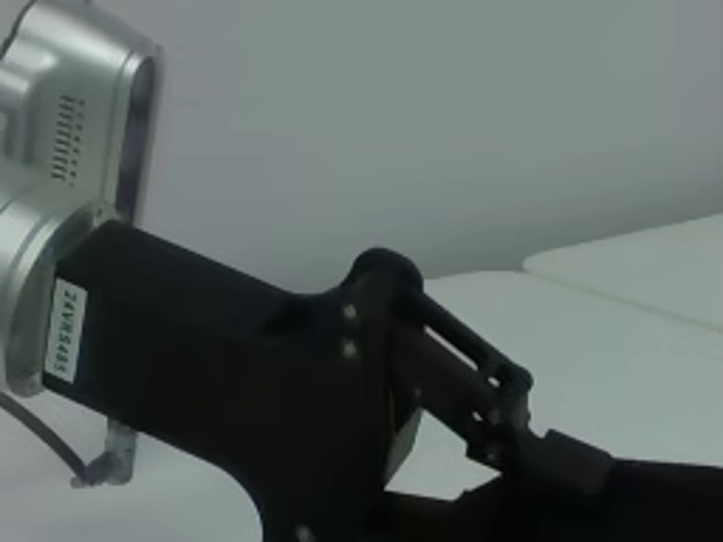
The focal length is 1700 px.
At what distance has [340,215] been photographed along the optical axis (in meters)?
0.927

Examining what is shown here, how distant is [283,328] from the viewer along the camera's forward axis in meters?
0.435

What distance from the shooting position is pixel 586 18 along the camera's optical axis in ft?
3.183

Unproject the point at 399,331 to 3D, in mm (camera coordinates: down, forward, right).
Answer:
(15, 433, 10)

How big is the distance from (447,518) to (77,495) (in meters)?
0.210

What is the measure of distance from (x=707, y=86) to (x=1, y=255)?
0.657m

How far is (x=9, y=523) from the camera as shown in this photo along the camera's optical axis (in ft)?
1.978

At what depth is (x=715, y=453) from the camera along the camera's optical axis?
61.2cm

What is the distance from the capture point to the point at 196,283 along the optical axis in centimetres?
44.7

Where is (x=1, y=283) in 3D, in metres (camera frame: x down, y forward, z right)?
(0.003, 0.440, -0.092)

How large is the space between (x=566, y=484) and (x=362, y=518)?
54 millimetres

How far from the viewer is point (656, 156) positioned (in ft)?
3.328

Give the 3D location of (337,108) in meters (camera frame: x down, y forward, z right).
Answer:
(-0.087, 0.913, -0.013)

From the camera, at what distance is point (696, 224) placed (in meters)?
0.999

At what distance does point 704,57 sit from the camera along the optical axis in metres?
1.012
